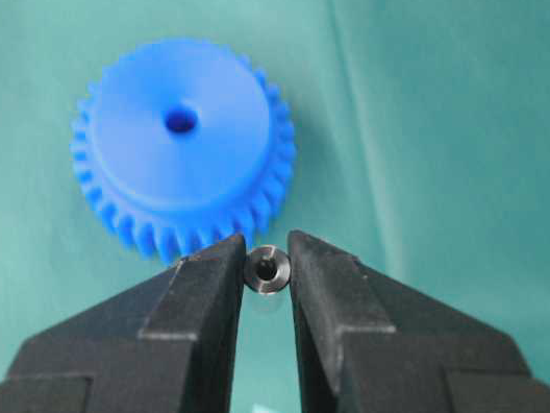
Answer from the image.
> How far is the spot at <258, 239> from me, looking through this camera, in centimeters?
Depth: 26.2 centimeters.
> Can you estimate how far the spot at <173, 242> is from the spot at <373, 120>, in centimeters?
It's about 9.9 centimeters.
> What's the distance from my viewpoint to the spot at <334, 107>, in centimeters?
About 28.2 centimeters from the camera.
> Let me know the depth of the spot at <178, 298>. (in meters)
Depth: 0.104 meters.
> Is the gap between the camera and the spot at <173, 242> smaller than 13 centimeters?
No
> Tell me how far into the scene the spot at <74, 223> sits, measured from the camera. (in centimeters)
The camera is 26.3 centimeters from the spot at <74, 223>.
